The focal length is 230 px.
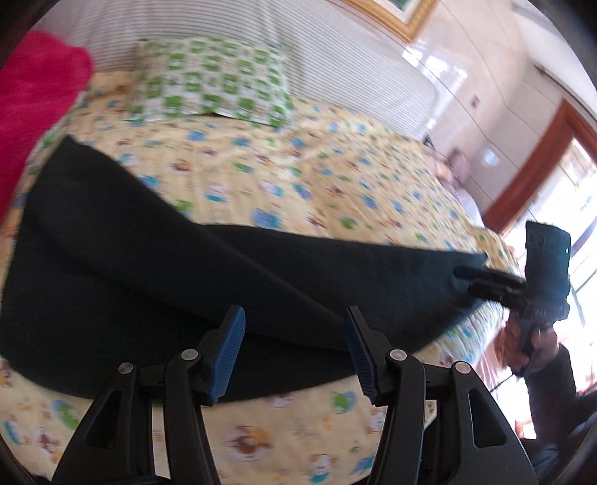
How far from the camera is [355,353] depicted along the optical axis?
9.1cm

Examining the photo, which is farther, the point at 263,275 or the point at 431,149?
the point at 431,149

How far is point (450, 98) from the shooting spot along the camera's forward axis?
88.6cm

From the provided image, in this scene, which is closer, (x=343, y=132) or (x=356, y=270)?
(x=356, y=270)

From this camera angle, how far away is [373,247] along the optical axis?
9.79 inches

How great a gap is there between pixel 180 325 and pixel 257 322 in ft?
0.187

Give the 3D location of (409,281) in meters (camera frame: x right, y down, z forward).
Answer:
(0.137, 0.036, 0.249)

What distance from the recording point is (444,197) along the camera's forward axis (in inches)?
22.65

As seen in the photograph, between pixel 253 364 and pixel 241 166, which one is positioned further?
pixel 241 166

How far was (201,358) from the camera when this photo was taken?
0.241ft

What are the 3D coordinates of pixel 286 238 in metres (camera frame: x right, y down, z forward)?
(-0.007, -0.011, 0.213)

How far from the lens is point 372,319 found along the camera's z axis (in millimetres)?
207

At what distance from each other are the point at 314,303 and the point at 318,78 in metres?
0.616

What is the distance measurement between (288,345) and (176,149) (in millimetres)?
295

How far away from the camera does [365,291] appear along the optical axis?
0.219 meters

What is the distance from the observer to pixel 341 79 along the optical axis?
0.528m

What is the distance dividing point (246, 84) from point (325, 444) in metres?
0.546
